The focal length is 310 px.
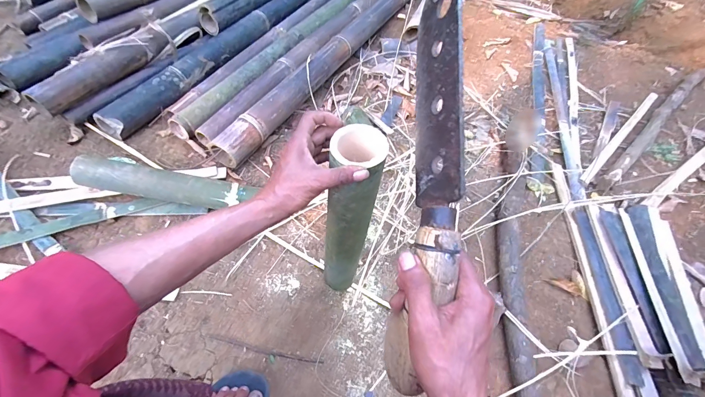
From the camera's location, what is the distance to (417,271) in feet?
0.776

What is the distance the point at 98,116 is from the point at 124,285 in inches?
30.41

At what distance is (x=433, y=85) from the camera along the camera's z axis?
10.79 inches

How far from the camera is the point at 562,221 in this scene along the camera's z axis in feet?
2.706

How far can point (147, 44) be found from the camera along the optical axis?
0.917 metres

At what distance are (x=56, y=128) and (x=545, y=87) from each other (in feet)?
5.100

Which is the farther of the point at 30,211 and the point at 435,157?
the point at 30,211

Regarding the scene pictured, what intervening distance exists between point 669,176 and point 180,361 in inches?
53.83

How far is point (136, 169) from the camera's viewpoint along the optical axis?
2.253 ft

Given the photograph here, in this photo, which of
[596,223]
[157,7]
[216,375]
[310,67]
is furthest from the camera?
[157,7]

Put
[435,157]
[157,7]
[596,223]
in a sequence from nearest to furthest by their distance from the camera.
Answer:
[435,157], [596,223], [157,7]

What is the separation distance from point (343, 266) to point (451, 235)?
1.165 ft

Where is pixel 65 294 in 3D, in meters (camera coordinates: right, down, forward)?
(-0.206, 0.069, 0.224)

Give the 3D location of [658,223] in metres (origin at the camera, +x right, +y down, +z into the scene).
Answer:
(0.807, 0.066, 0.823)

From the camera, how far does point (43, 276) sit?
0.740 ft

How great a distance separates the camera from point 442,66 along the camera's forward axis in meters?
0.264

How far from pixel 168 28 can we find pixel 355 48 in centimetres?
60.5

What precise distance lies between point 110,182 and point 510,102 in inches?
47.57

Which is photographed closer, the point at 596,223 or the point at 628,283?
the point at 628,283

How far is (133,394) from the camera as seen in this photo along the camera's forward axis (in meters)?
0.273

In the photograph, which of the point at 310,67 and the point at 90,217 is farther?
the point at 310,67

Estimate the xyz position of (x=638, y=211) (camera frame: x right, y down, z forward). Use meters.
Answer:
(0.762, 0.035, 0.833)

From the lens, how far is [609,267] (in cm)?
73.0
